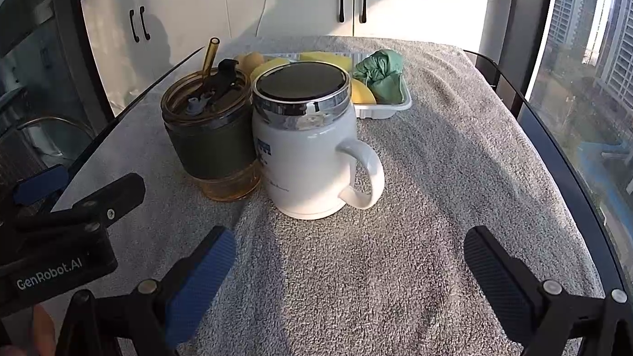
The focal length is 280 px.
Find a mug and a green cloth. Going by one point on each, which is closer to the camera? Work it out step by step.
Mug: pixel (309, 151), depth ≈ 19.9 cm
Green cloth: pixel (382, 76), depth ≈ 39.3 cm
Comparison: 19.9 < 39.3
Answer: mug
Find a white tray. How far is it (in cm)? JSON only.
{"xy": [384, 109], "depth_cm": 34.1}
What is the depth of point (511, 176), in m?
0.292
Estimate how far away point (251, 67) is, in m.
0.398
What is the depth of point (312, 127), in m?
0.192
